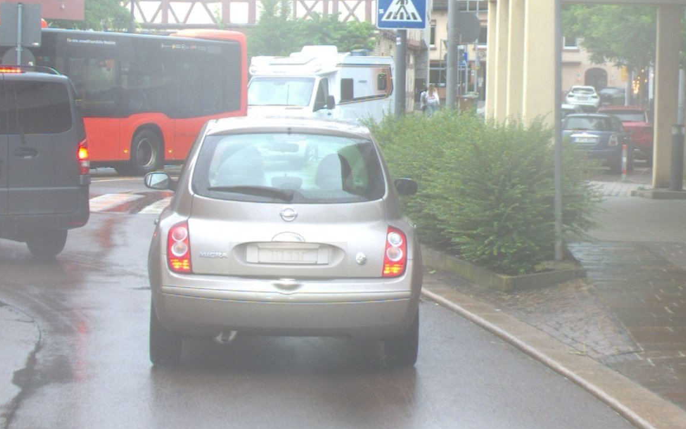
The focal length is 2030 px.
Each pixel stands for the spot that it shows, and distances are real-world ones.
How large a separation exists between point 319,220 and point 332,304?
0.50 m

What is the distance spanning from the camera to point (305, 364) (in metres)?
11.8

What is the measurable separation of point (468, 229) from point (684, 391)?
20.8ft

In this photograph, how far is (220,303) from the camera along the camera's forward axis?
1168cm

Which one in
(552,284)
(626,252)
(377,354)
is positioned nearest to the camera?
(377,354)

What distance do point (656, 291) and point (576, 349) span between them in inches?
116

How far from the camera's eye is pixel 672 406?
35.4 ft

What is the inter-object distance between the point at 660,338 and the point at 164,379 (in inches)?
135

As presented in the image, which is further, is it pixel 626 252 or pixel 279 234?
pixel 626 252

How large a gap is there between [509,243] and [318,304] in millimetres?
5486

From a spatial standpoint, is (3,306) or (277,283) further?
(3,306)

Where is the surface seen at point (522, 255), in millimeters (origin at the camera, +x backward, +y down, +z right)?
(-16949, 340, 1496)

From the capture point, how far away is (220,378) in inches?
473

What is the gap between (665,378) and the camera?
11867 mm

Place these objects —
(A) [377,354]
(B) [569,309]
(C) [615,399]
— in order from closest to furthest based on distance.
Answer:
(C) [615,399], (A) [377,354], (B) [569,309]

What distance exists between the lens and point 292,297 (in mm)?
11677

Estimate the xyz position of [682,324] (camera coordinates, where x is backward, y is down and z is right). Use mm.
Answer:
(-14044, 755, 2349)

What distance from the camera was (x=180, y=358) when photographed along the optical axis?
39.0 ft

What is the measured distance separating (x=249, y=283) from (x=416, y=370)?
1.13 metres

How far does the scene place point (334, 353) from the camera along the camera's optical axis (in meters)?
11.7

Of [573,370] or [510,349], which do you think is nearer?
[573,370]

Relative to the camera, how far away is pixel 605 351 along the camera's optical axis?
42.5 ft

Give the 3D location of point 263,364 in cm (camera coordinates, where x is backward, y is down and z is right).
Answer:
(-1215, 89, -48)
